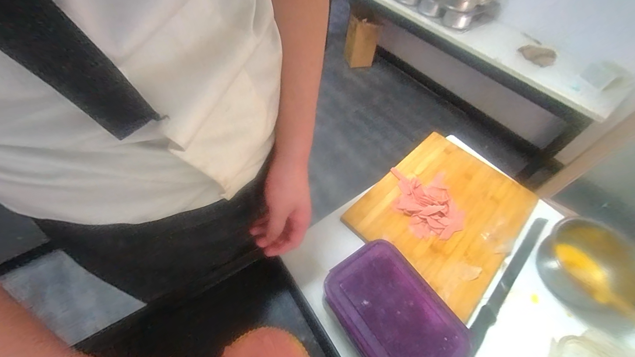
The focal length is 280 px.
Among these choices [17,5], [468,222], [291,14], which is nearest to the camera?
[17,5]

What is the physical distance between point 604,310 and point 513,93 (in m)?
1.479

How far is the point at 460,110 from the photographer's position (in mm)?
2362

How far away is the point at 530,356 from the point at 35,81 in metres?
0.802

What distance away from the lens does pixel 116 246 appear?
1.154 feet

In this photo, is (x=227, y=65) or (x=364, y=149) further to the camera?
(x=364, y=149)

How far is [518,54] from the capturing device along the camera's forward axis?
1492 mm

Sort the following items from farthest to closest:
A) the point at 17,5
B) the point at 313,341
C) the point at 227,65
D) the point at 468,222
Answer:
the point at 468,222, the point at 313,341, the point at 227,65, the point at 17,5

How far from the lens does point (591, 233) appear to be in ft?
1.972

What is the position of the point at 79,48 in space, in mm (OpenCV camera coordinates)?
(-120, -65, 140)

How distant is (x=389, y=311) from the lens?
0.412 meters

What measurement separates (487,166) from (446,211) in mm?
225

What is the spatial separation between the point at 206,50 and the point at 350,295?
0.368 m

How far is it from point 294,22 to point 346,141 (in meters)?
1.662

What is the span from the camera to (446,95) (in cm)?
253.6

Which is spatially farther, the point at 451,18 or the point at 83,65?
the point at 451,18

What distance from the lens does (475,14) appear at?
1.500 meters

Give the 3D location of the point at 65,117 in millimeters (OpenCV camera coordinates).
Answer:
(-174, -42, 192)

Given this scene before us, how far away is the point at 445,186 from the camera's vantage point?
2.213ft

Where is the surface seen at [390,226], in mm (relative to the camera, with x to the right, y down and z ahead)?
(159, 105, 605)

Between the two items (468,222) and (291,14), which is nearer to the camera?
(291,14)

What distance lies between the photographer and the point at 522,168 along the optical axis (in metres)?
1.886

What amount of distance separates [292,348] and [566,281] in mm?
519
